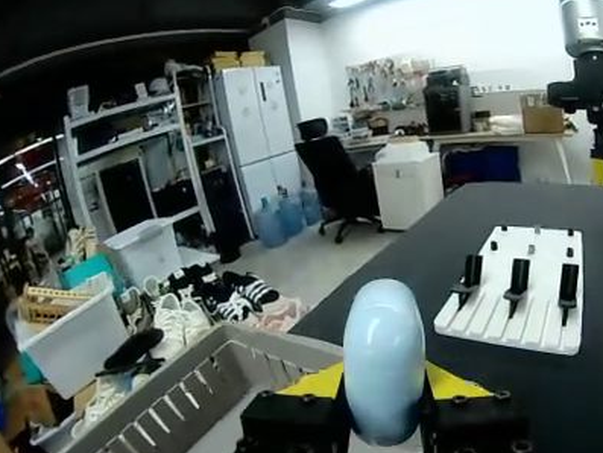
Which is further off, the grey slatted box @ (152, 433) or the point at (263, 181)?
the point at (263, 181)
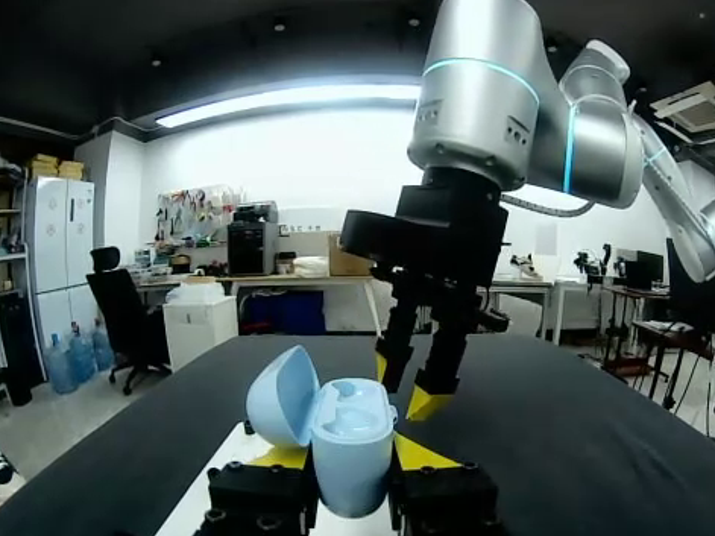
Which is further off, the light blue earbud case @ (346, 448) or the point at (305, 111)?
the point at (305, 111)
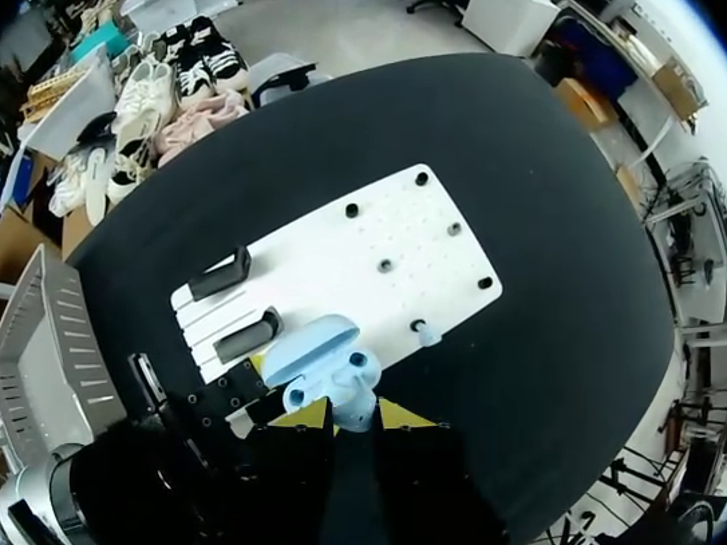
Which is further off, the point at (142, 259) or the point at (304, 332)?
the point at (142, 259)
